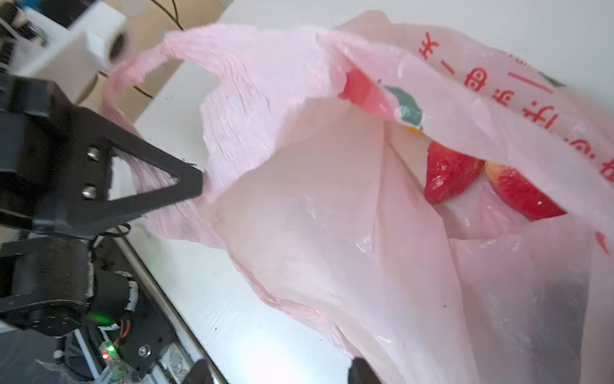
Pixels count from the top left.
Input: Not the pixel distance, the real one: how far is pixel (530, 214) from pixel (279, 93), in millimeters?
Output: approx. 252 mm
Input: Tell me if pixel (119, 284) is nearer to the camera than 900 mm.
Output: yes
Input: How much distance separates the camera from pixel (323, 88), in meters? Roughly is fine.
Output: approx. 0.14 m
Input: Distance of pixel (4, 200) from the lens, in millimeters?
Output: approx. 130 mm
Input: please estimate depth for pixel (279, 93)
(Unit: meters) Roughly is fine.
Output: approx. 0.15 m
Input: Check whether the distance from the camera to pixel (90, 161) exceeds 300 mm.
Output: no
